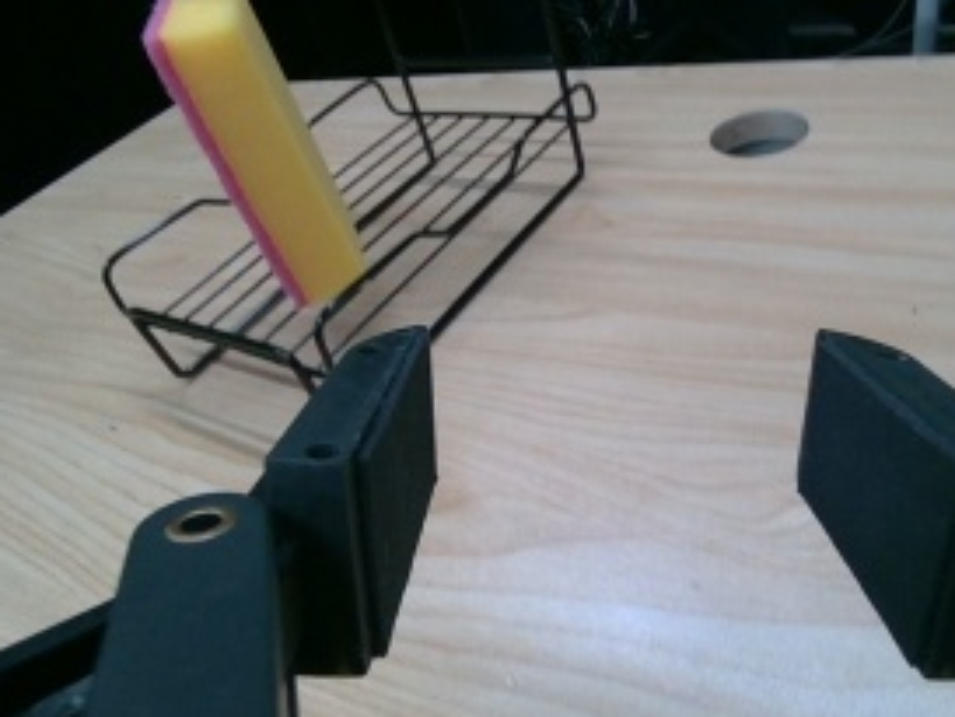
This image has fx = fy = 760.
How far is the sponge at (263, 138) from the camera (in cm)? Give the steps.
Actual size ≈ 3.3 cm
Edges: (215, 163), (302, 119)
Size in pixels = √((302 - 215)² + (163 - 119)²) = 97 px
Depth = focal length × actual size / size in pixels = 760 × 3.3 / 97 = 25.9 cm
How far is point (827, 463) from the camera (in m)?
0.10
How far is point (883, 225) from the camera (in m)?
0.31
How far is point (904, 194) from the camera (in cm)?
32.4
